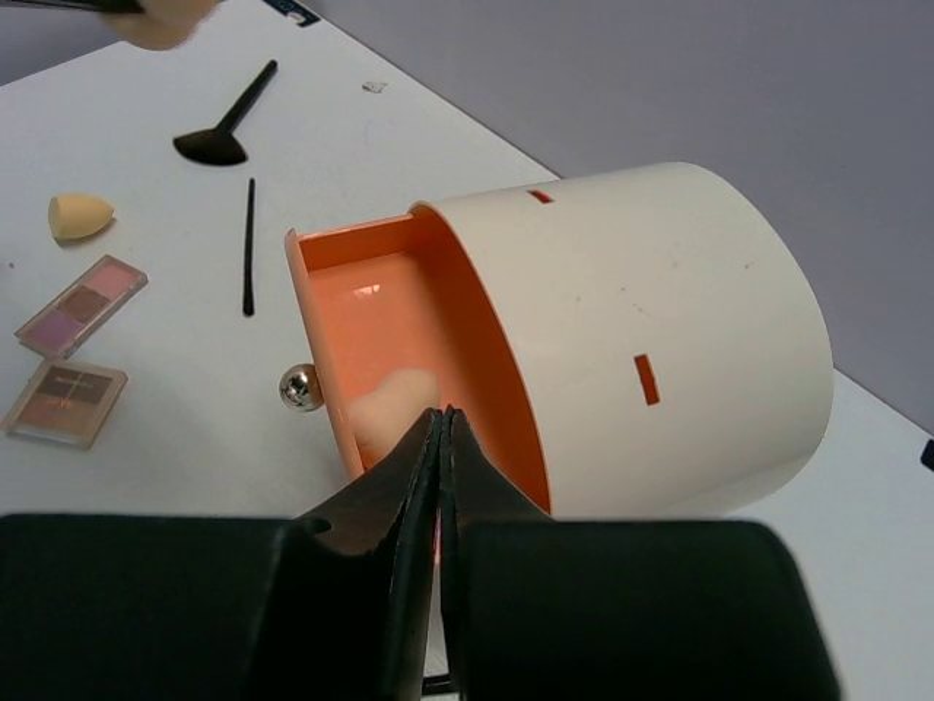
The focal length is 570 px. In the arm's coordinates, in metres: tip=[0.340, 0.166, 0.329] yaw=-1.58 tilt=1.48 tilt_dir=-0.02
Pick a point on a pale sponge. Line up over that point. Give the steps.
Pale sponge: pixel (387, 405)
Going straight down, the gripper lands at: (406, 625)
Error right in the image ≈ -0.018 m
Error up in the image ≈ 0.054 m
Image right, in the arm's axes = (cos(yaw), sin(yaw)) = (cos(-1.58), sin(-1.58)) = (-0.009, -1.000)
Image up, in the arm's axes = (-sin(yaw), cos(yaw)) = (1.000, -0.009)
Move = error right × image right + error up × image up = -0.018 × (-0.009, -1.000) + 0.054 × (1.000, -0.009) = (0.054, 0.018) m
Target = tip + move = (0.340, 0.166) + (0.054, 0.018) = (0.394, 0.184) m
Distance to move = √(0.054² + 0.018²) = 0.057 m
Already lined up (within 0.02 m)? 0.057 ≥ 0.02, so no
